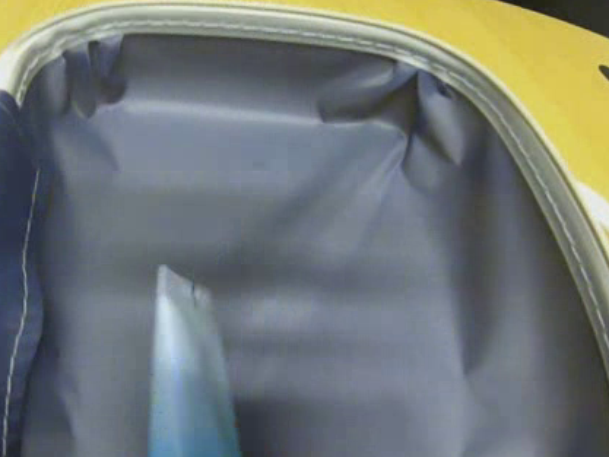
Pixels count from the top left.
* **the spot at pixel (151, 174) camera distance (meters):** 0.190
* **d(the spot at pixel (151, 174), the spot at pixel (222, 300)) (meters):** 0.071
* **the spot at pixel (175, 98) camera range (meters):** 0.206
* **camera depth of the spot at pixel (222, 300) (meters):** 0.168
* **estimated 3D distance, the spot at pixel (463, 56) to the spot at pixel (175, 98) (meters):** 0.135
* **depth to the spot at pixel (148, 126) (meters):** 0.202
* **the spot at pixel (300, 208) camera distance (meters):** 0.197
